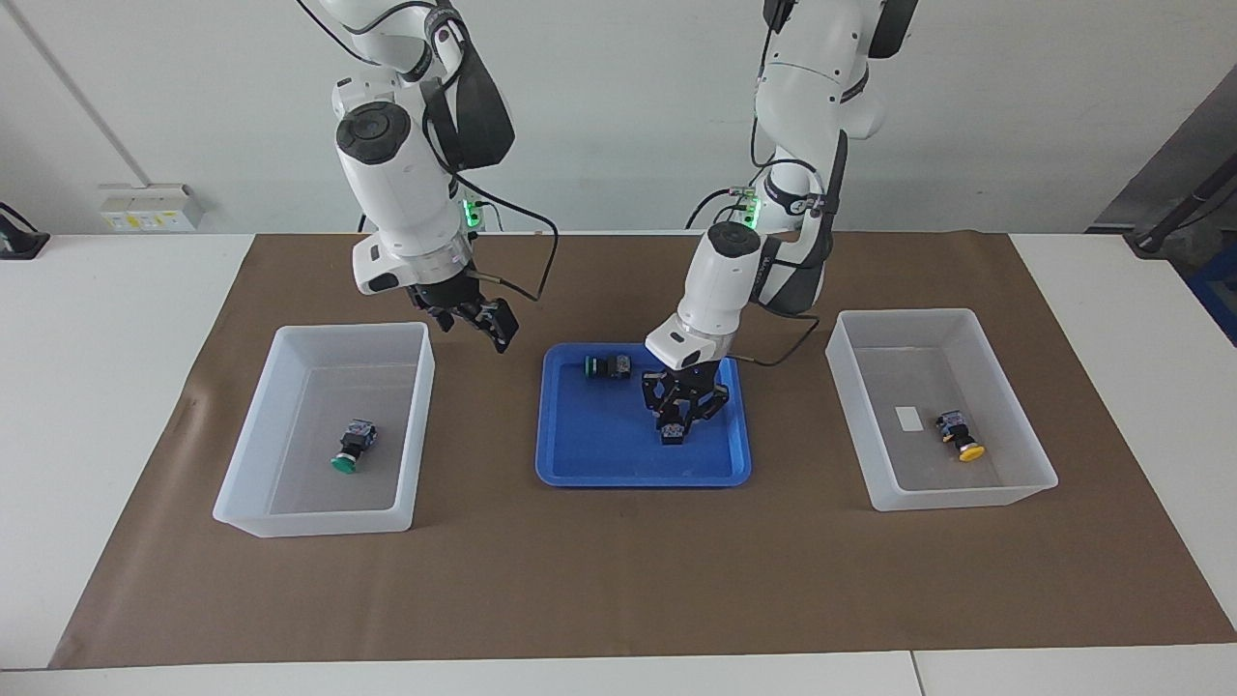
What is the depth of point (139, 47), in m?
1.501
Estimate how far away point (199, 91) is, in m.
1.613
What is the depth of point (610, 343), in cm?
105.1
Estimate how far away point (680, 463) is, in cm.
94.3
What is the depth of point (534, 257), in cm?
120.6
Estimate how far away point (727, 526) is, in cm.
88.6
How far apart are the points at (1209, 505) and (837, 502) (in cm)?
59.3
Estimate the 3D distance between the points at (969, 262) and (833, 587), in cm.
76.0
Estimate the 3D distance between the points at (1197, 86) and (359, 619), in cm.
251.3
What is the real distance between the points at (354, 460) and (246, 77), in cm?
126.7
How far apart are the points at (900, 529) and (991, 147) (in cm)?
153.7
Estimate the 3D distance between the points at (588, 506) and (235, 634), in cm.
49.5
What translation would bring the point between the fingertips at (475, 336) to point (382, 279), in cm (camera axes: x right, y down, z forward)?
-5.8, -5.8, -18.3
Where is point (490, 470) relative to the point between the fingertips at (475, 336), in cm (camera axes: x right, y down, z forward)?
-0.2, 20.7, 10.2
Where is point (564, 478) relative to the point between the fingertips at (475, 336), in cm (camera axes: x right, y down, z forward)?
11.7, 21.5, 7.7
